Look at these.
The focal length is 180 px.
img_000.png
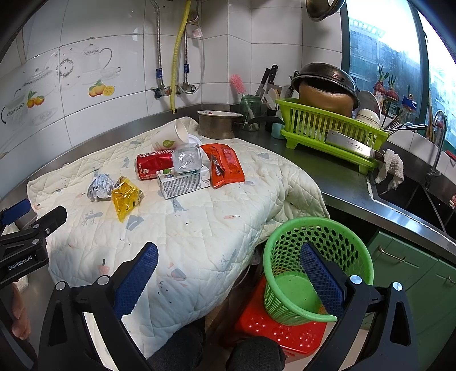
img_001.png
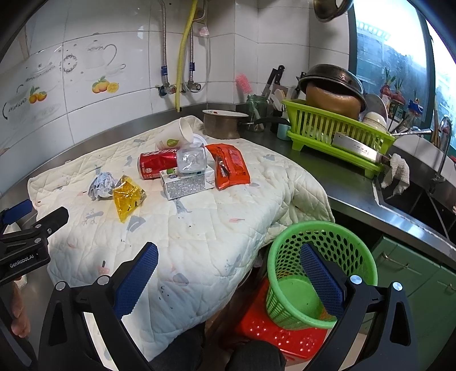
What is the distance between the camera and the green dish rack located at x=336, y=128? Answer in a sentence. The range from the camera to the green dish rack located at x=336, y=128 is 46.3 centimetres.
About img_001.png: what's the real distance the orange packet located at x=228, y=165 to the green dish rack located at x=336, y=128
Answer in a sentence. The straight-line distance between the orange packet located at x=228, y=165 and the green dish rack located at x=336, y=128 is 39.8 centimetres.
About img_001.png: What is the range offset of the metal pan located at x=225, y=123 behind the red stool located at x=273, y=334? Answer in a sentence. The depth gap between the red stool located at x=273, y=334 and the farther metal pan located at x=225, y=123 is 22.9 centimetres.
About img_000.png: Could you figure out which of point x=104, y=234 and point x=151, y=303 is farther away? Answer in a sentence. Of point x=104, y=234 and point x=151, y=303, the more remote from the camera is point x=104, y=234.
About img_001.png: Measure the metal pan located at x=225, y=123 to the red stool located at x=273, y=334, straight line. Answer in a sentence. Measured point to point, the metal pan located at x=225, y=123 and the red stool located at x=273, y=334 are 71.2 centimetres apart.
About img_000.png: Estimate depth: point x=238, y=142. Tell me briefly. The range from the camera to point x=238, y=142 is 63.0 centimetres.
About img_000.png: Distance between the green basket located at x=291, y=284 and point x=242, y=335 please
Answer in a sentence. The segment joining the green basket located at x=291, y=284 and point x=242, y=335 has a length of 23.5 centimetres.
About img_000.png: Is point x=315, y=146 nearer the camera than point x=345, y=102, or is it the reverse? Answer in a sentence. For point x=315, y=146 versus point x=345, y=102, closer to the camera is point x=345, y=102.
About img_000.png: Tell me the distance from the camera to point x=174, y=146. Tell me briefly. The picture puts point x=174, y=146 at a depth of 40.7 centimetres.
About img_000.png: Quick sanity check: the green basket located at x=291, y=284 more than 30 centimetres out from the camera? yes
